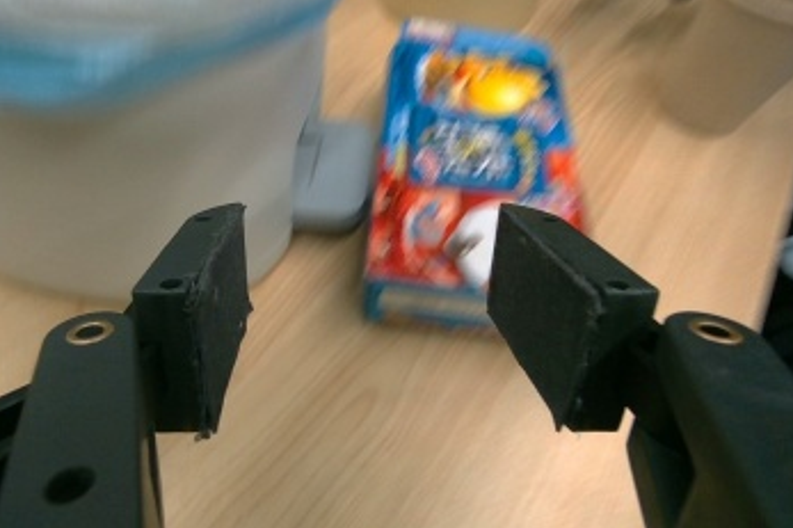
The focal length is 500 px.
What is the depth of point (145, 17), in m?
0.097
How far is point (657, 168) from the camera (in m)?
0.301
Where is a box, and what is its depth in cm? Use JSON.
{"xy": [474, 172], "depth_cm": 22.6}
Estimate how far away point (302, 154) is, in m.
0.252
